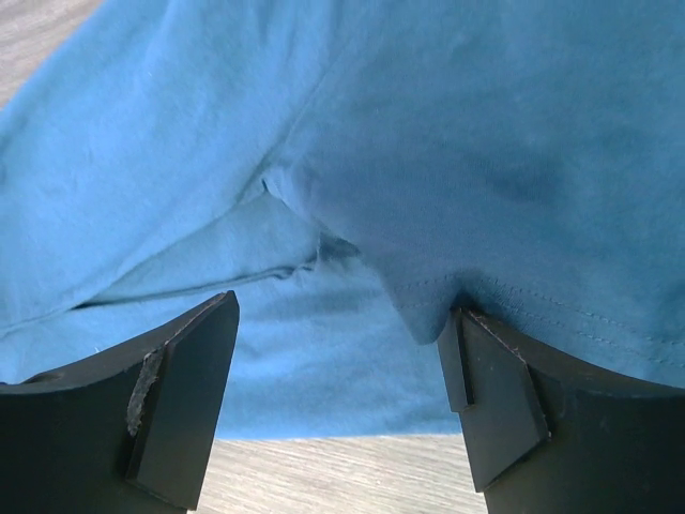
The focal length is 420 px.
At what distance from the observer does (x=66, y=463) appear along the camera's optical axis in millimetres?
63

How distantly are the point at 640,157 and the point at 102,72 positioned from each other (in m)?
0.259

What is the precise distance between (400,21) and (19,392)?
161mm

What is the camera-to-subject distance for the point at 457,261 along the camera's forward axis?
135 millimetres

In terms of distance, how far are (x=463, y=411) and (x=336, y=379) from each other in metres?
0.094

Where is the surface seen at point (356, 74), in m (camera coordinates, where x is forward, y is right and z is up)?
(0.166, 0.005, 0.073)

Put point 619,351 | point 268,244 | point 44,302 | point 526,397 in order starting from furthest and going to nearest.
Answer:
point 44,302
point 268,244
point 619,351
point 526,397

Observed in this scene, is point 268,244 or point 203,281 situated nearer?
point 268,244

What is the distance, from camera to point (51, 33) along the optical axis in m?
0.240

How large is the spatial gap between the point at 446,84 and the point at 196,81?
0.124 meters

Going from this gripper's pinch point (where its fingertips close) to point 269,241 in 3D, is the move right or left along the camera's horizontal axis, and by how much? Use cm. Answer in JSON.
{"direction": "left", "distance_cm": 3.5}

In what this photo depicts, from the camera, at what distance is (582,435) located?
0.062m

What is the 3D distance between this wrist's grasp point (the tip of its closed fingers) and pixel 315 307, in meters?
0.056

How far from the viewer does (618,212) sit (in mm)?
134

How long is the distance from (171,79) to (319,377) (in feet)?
0.553

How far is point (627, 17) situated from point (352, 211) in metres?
0.106

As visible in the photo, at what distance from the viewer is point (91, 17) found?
223 mm

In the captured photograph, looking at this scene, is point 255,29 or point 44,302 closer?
point 255,29

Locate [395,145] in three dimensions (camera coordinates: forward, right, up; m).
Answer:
(0.160, 0.020, 0.043)

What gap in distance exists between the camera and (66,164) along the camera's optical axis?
0.834 ft

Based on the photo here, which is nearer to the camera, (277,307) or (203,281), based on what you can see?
(277,307)

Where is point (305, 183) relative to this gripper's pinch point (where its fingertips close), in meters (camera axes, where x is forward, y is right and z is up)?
(0.026, -0.013, 0.048)

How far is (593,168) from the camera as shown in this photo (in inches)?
5.34

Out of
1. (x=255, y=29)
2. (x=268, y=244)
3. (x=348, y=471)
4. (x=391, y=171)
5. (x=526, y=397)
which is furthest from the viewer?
(x=348, y=471)

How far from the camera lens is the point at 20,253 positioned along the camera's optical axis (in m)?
0.303

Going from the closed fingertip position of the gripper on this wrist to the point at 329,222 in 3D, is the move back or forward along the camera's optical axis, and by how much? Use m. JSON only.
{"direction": "forward", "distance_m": 0.020}

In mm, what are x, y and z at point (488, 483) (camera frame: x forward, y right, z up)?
(103, 36, -57)
